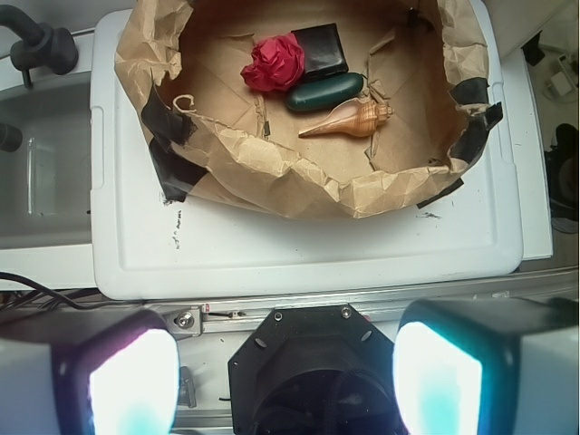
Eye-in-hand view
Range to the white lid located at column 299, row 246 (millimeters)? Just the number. 276
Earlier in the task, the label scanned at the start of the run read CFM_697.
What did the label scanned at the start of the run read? The label read CFM_697.
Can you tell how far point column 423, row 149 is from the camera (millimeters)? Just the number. 276
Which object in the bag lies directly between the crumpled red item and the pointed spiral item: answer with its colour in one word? Green
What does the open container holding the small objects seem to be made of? It seems to be made of brown paper.
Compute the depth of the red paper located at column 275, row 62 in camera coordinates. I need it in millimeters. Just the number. 247
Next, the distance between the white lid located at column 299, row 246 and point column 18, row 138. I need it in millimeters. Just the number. 316
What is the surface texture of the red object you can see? The red object has a crumpled, wrinkled surface.
